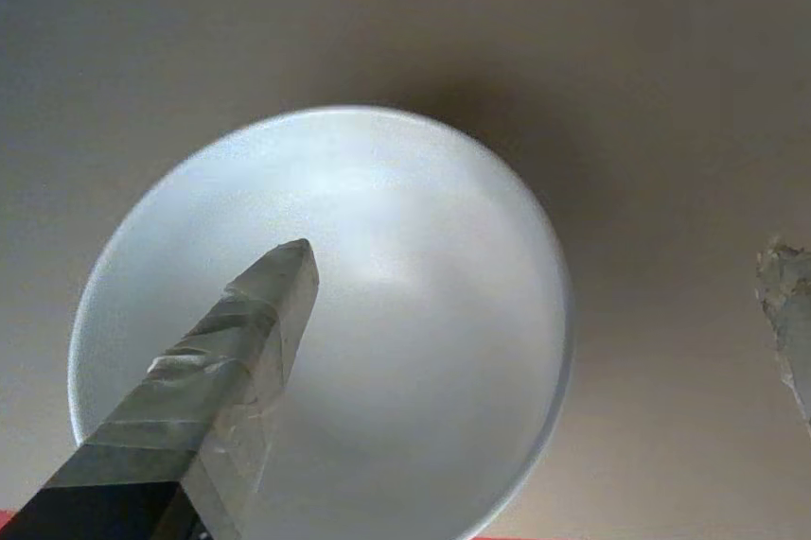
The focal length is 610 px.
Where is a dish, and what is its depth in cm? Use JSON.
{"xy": [378, 325], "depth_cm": 18.9}
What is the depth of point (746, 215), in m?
0.21
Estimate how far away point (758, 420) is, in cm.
18.8
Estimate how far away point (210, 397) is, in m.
0.08
